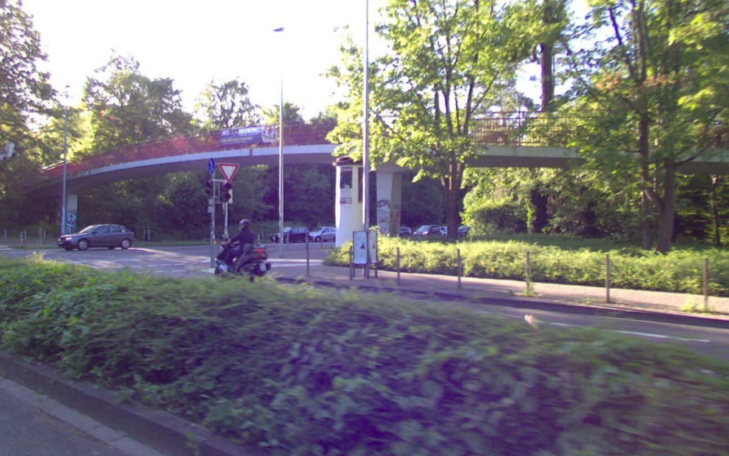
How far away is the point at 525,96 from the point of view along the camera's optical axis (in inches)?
1382

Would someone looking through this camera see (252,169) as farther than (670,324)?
Yes

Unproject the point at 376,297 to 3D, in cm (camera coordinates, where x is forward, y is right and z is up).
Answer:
(1299, 23, -154)

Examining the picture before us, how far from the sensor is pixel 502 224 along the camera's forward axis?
3514 cm

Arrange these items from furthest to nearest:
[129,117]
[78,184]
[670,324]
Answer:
[129,117]
[78,184]
[670,324]

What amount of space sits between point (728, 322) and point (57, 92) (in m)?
45.2

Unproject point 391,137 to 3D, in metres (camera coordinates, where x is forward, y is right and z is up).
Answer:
(19.47, 0.90, 3.05)

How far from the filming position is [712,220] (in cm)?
2349

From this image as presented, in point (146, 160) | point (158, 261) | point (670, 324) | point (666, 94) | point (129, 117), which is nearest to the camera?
point (670, 324)

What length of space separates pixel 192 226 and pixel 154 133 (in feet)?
49.1

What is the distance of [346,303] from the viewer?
1184cm

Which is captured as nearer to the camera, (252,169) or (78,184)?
(252,169)

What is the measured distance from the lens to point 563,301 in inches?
461

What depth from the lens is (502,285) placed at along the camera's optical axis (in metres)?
14.4

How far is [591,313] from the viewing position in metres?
10.8

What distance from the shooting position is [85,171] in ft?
141

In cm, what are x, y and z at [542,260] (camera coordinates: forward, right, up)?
(1540, 462, -81)

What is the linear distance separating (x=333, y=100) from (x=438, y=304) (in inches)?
377

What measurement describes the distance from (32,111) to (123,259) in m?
26.0

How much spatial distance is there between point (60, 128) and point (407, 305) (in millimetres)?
43700

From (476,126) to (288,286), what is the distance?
9.16 m

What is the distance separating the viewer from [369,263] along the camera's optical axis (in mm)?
15053

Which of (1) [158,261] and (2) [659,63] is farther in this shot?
(1) [158,261]
